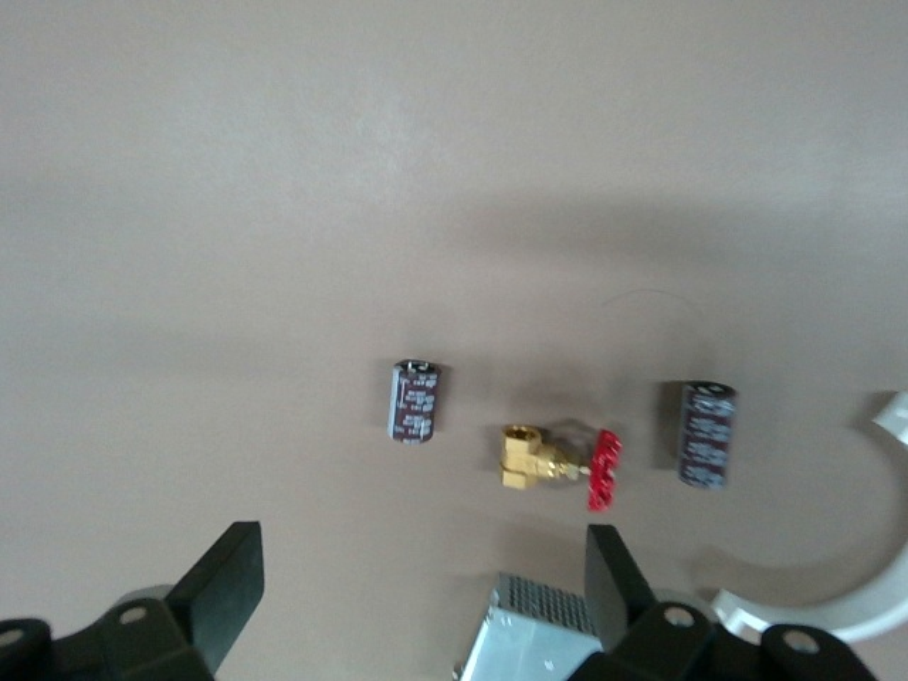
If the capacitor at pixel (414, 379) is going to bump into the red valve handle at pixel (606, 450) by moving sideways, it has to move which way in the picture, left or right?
right
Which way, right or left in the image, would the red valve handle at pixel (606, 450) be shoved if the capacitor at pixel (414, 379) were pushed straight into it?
right
